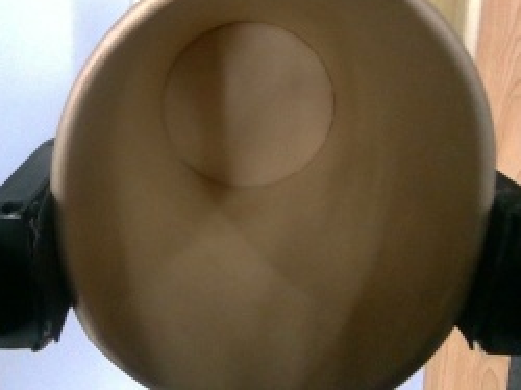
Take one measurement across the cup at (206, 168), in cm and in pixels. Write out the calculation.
Real span ≈ 7.2 cm
Edge pixels: (53, 168), (492, 168)
Span in the image = 492 - 53 = 439 px
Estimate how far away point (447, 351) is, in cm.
41.7
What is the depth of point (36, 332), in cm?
7.4
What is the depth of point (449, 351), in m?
0.416
